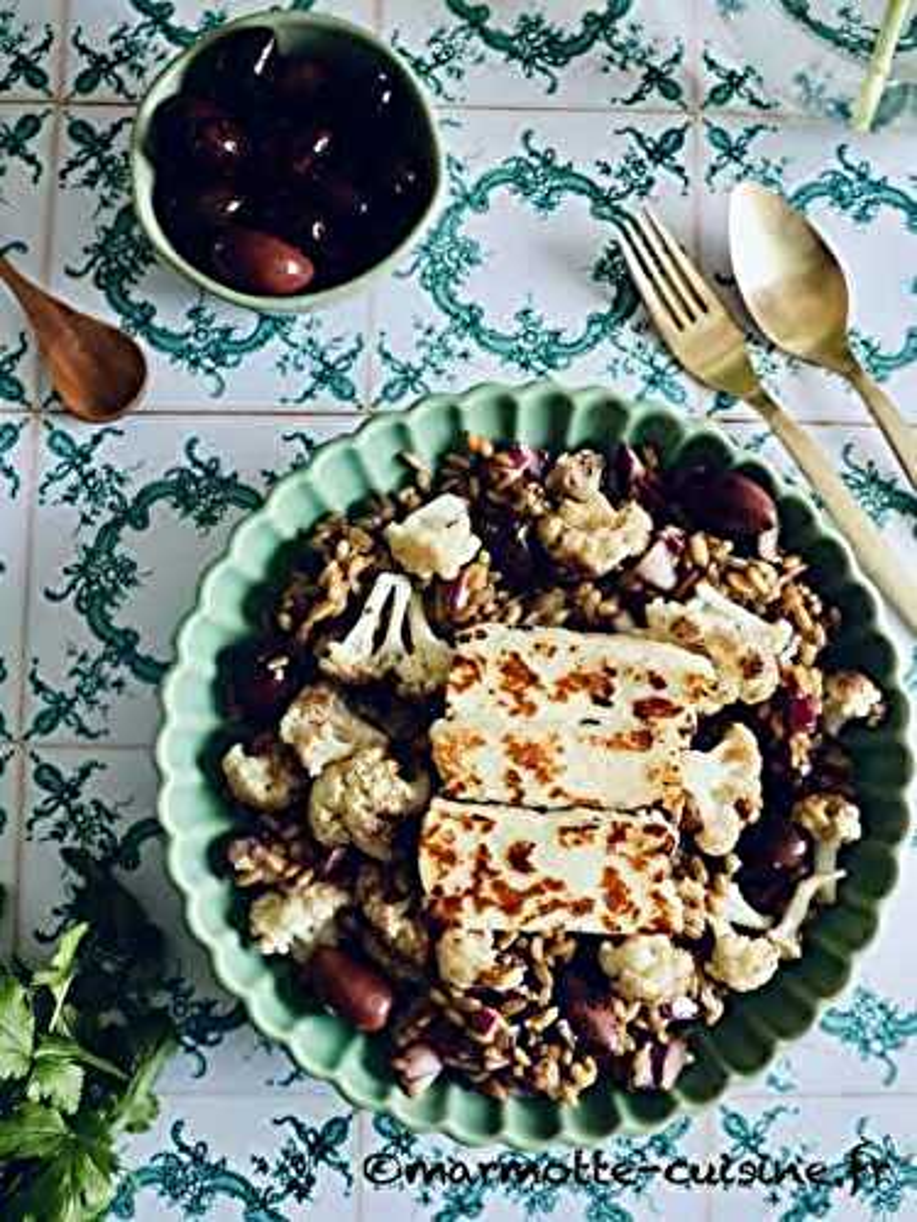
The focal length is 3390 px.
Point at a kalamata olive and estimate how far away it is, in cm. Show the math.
Position in the image: (260, 262)
Opposite edges: (213, 248), (311, 277)
Size in pixels = sqrt((311 - 213)**2 + (277 - 248)**2) = 102 px
Physical size ~ 3.0 cm
Depth = focal length * physical size / size in pixels = 3390 * 3.0 / 102 = 99.7 cm
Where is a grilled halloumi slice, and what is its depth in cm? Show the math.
Position in the image: (578, 678)
Opposite edges: (451, 670), (715, 685)
Size in pixels = sqrt((715 - 451)**2 + (685 - 670)**2) = 264 px
Physical size ~ 7.4 cm
Depth = focal length * physical size / size in pixels = 3390 * 7.4 / 264 = 95.0 cm
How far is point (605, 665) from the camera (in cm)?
95.6
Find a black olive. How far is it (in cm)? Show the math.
Position in the image: (238, 67)
Opposite edges: (191, 91), (275, 47)
Size in pixels = sqrt((275 - 191)**2 + (91 - 47)**2) = 95 px
Physical size ~ 2.8 cm
Depth = focal length * physical size / size in pixels = 3390 * 2.8 / 95 = 99.9 cm
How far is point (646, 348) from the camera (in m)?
1.05
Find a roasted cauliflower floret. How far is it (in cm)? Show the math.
Position in the image: (725, 641)
Opposite edges: (656, 600), (778, 675)
Size in pixels = sqrt((778 - 656)**2 + (675 - 600)**2) = 143 px
Physical size ~ 4.1 cm
Depth = focal length * physical size / size in pixels = 3390 * 4.1 / 143 = 97.2 cm
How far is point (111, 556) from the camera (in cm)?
104.3
